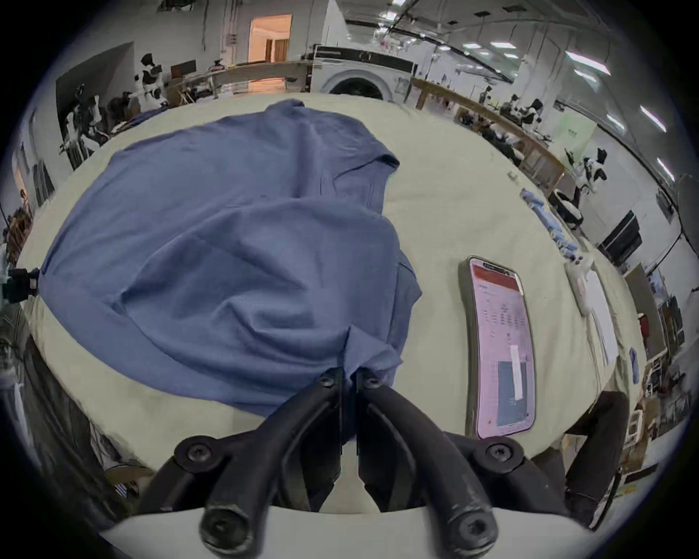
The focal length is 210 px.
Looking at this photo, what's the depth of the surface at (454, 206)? 23.7 centimetres, roughly.
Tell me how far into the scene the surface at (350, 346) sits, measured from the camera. It's roughly 10.6 centimetres from the lens.
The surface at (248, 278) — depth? 11.9 centimetres from the camera.
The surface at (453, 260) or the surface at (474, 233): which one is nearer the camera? The nearer one is the surface at (453, 260).
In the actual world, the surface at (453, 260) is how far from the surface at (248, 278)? About 17.8 centimetres.
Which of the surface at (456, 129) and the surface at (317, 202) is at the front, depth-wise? The surface at (317, 202) is nearer.
